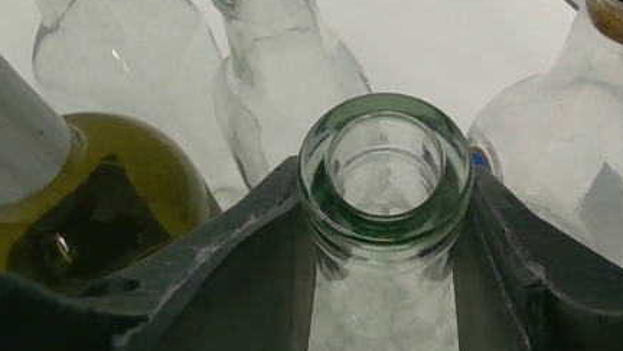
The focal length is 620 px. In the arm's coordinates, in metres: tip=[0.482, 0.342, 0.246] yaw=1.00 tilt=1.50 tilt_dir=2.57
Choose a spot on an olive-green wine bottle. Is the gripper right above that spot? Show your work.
Olive-green wine bottle: at (80, 185)
Where the gripper would land: (385, 179)
Error right in the image ≈ -0.083 m
Error up in the image ≈ 0.006 m
Image right, in the arm's axes = (cos(yaw), sin(yaw)) = (cos(1.00), sin(1.00)) = (0.540, 0.841)
Image up, in the arm's axes = (-sin(yaw), cos(yaw)) = (-0.841, 0.540)
Move = error right * image right + error up * image up = -0.083 * (0.540, 0.841) + 0.006 * (-0.841, 0.540) = (-0.050, -0.067) m
Goal = tip + move = (0.482, 0.342) + (-0.050, -0.067) = (0.432, 0.275) m
Distance to move = sqrt((-0.050)^2 + (-0.067)^2) = 0.084 m
Lined up (within 0.02 m)? 0.084 >= 0.02, so no
